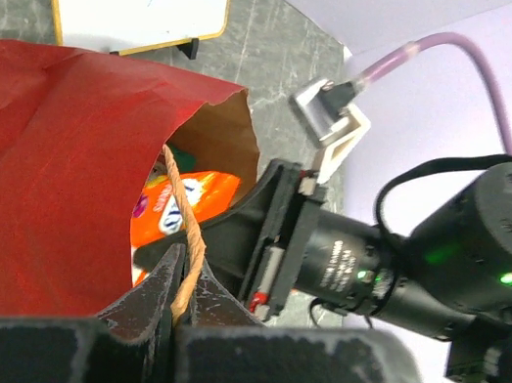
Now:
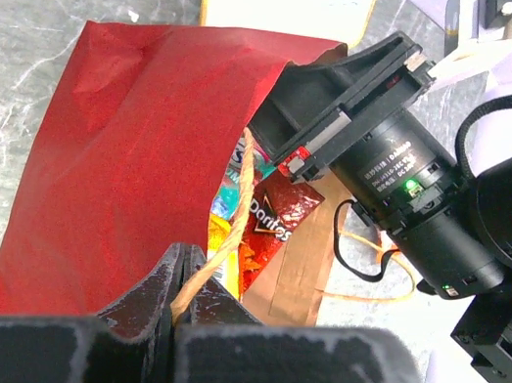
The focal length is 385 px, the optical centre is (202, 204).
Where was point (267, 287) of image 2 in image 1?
hidden
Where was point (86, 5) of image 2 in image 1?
out of view
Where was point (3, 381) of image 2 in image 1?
on the gripper
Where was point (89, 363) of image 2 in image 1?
on the gripper
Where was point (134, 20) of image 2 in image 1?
out of view
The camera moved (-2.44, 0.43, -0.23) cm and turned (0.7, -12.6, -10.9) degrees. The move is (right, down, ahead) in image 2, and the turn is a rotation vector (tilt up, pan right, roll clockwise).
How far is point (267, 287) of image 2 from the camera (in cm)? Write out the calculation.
Match in image 1: hidden, so can't triangulate
Depth by eye ≈ 41.6 cm
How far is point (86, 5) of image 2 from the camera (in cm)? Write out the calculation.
Match in image 1: out of view, so can't triangulate
Depth by eye ≈ 41.9 cm
